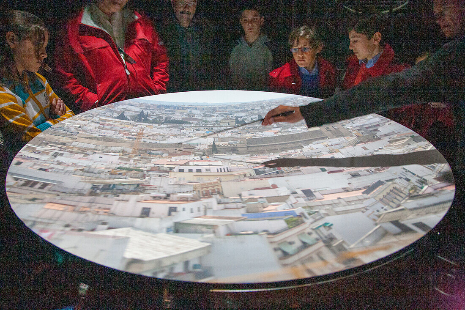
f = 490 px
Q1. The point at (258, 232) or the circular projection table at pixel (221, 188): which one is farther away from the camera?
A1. the circular projection table at pixel (221, 188)

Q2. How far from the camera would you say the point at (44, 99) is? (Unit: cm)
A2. 307.0 cm

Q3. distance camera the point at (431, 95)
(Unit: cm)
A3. 212.6 cm

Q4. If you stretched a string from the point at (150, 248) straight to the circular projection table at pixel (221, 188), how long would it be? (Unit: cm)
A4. 50.7 cm

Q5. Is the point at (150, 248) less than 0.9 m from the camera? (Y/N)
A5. N

